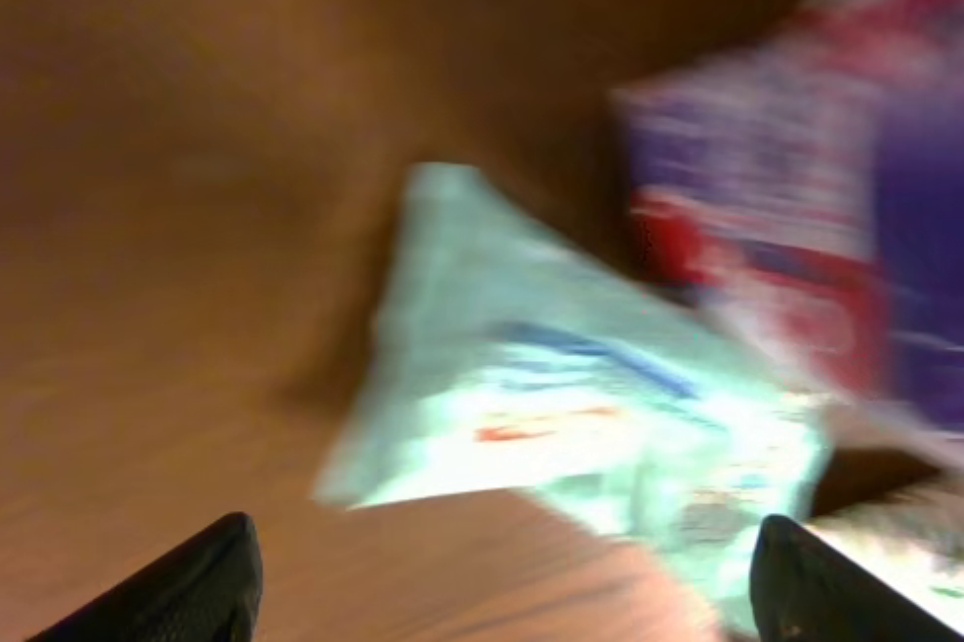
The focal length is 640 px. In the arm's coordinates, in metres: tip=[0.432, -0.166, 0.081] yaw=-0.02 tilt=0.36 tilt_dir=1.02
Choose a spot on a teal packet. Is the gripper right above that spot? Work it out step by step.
Teal packet: pixel (554, 390)
Where the gripper would land: (452, 433)
Offset right in the picture ≈ 0.024 m
Offset up in the picture ≈ 0.010 m
Picture right, in the arm's axes = (cos(yaw), sin(yaw)) = (cos(-0.02), sin(-0.02)) = (1.000, -0.020)
Picture up, in the arm's axes = (-sin(yaw), cos(yaw)) = (0.020, 1.000)
Move = offset right × picture right + offset up × picture up = 0.024 × (1.000, -0.020) + 0.010 × (0.020, 1.000) = (0.024, 0.010) m
Goal = tip + move = (0.432, -0.166) + (0.024, 0.010) = (0.456, -0.156) m
Length of the move = √(0.024² + 0.010²) = 0.026 m
Lined up (within 0.02 m)? 0.026 ≥ 0.02, so no
